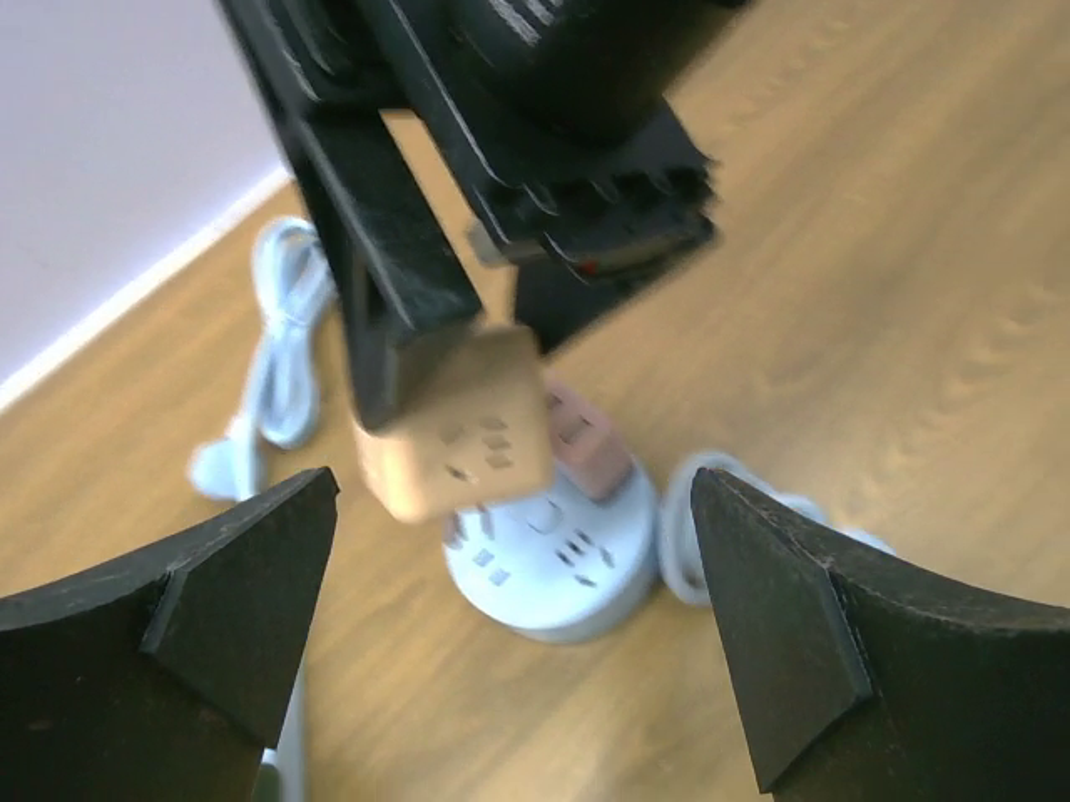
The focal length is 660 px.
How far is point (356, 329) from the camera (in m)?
0.18
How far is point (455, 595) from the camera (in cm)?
32.6
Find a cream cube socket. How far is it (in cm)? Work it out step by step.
Location: (470, 443)
Edge pixels: (358, 449), (544, 401)
Span in the image = √((544 - 358)² + (449 - 401)²) = 192 px
Actual span ≈ 6.3 cm
Depth = focal length × actual span / span in the image = 660 × 6.3 / 192 = 21.7 cm
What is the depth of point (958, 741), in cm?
6.1
